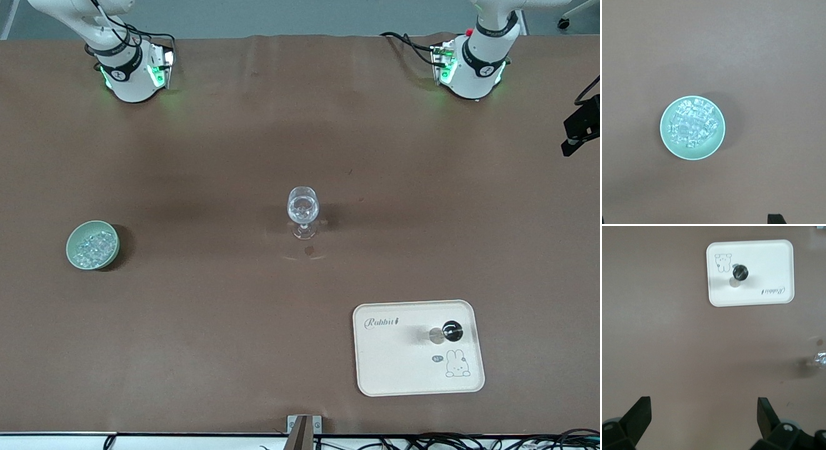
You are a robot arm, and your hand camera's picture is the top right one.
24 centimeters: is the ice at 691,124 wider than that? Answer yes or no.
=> No.
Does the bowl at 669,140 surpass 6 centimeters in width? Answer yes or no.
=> Yes.
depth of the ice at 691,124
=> Approximately 60 centimeters.
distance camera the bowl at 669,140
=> Approximately 59 centimeters.
